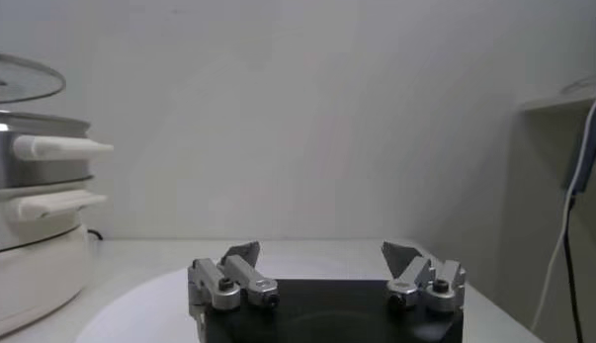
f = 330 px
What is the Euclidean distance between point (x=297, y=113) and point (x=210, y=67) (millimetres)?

196

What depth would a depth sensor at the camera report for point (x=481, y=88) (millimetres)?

662

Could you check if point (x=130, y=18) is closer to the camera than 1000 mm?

Yes.

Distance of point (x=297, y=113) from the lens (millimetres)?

666

